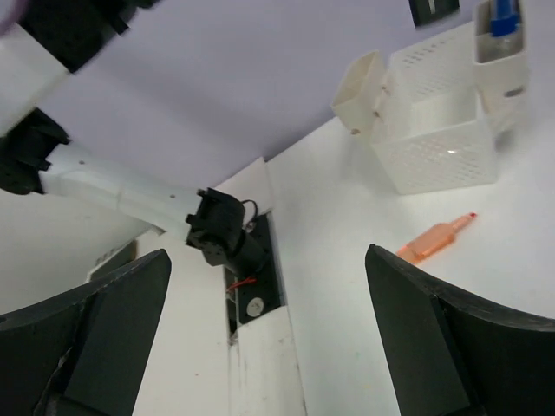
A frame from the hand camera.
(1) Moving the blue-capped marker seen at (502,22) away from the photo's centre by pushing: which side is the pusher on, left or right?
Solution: left
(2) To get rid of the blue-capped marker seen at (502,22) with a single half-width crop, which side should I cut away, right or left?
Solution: right
